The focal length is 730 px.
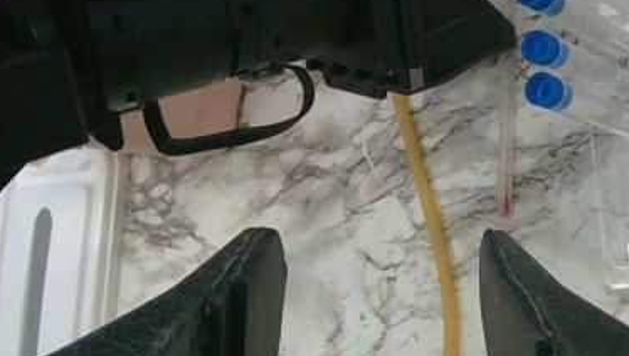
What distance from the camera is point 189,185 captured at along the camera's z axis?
1.859 feet

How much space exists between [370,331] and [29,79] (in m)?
0.253

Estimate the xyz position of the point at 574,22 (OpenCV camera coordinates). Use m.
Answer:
(0.129, -0.077, 0.347)

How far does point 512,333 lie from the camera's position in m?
0.099

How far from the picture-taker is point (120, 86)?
0.253 meters

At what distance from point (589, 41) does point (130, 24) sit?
0.216 meters

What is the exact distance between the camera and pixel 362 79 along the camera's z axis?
1.036 ft

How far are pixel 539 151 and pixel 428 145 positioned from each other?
0.230 feet

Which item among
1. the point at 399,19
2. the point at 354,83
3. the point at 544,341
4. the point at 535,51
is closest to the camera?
the point at 544,341

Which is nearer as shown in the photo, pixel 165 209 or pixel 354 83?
pixel 354 83

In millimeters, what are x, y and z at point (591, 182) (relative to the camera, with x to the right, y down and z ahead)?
(131, 2, 332)

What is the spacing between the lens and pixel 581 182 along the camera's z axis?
335mm

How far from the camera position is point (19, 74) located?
226mm

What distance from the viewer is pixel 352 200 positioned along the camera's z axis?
1.453 ft

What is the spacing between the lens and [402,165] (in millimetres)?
417

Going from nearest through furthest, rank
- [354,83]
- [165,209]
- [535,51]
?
[535,51], [354,83], [165,209]

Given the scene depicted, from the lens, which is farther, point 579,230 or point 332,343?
point 332,343

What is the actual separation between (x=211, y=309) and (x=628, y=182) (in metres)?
0.268

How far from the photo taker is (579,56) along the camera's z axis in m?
0.338

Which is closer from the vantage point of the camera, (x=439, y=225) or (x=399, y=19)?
(x=399, y=19)

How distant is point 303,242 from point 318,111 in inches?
3.31

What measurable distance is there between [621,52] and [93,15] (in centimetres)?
23.1

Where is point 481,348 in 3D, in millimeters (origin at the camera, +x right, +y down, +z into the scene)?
(85, 87, 366)
